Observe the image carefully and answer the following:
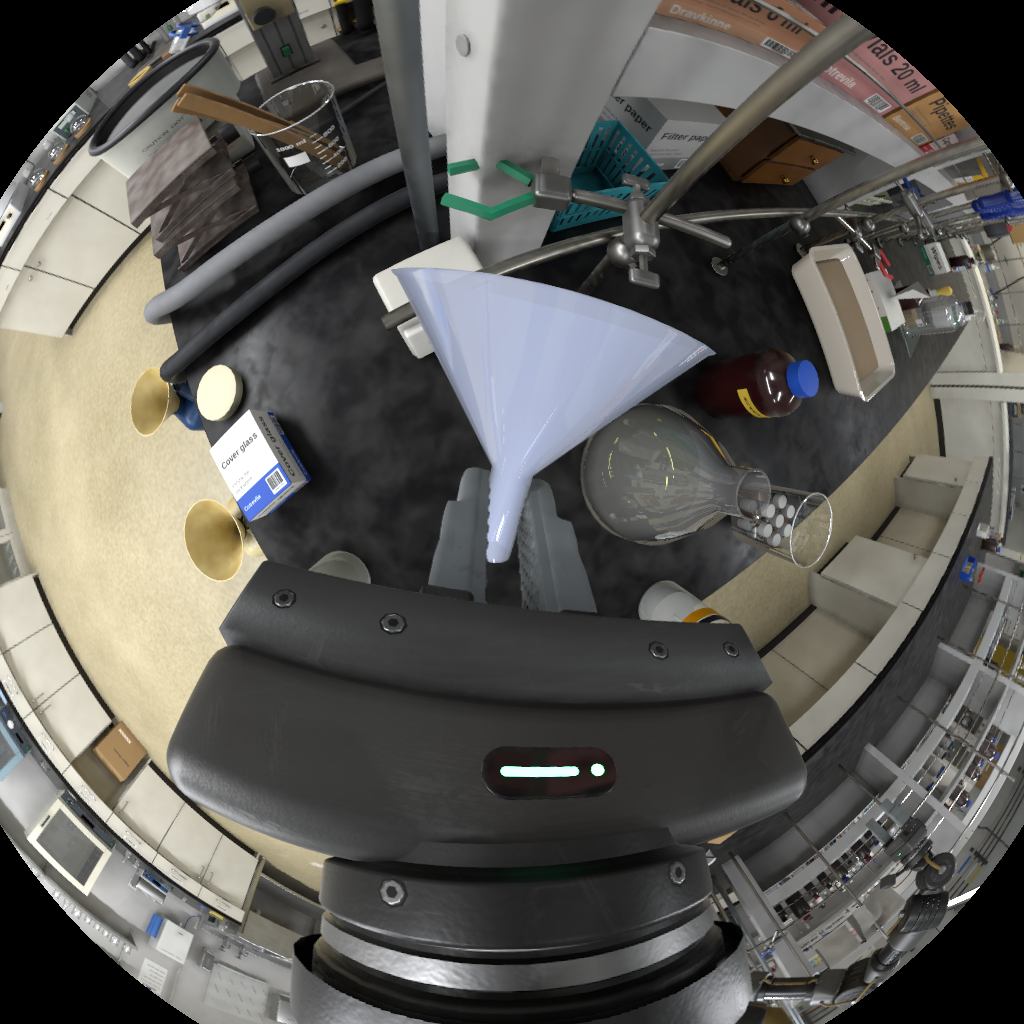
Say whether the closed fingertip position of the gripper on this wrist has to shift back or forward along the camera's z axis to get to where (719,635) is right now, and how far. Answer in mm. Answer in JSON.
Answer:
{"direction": "back", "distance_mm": 82}

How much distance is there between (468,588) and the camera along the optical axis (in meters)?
0.086

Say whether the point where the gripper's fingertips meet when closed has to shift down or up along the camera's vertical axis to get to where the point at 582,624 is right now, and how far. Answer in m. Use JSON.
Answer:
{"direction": "down", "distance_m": 0.029}

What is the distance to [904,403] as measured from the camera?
49.3cm

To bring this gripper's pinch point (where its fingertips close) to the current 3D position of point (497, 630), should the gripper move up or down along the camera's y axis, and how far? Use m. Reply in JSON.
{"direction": "down", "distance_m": 0.028}

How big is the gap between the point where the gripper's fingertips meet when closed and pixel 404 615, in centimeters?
9.8

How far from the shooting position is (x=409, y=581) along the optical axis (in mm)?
420

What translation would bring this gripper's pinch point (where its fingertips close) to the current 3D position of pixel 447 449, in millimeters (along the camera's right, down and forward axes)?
(-69, -63, 245)

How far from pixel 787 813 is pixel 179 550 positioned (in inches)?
110.35

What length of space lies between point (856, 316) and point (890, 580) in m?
1.507

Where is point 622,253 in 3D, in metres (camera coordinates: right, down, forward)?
(0.080, -0.186, 0.206)

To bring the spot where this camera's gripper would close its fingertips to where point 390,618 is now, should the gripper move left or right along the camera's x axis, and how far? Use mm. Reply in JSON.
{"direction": "left", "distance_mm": 17}

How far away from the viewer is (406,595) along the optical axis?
0.063 meters

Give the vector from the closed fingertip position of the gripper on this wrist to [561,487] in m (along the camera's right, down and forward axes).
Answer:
(0.062, -0.021, 0.269)

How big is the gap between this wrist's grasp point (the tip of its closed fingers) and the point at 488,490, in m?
0.022

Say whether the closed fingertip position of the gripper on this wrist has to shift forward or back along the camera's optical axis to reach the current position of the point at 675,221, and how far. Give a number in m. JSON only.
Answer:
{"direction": "forward", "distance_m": 0.024}

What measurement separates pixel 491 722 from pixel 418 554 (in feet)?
1.266

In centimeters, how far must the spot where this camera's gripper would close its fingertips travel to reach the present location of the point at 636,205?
21.1

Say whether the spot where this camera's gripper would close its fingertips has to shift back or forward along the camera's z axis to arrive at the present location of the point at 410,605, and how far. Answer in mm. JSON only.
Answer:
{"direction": "back", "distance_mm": 91}

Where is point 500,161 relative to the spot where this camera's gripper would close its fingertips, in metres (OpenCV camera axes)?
(-0.004, -0.221, 0.005)
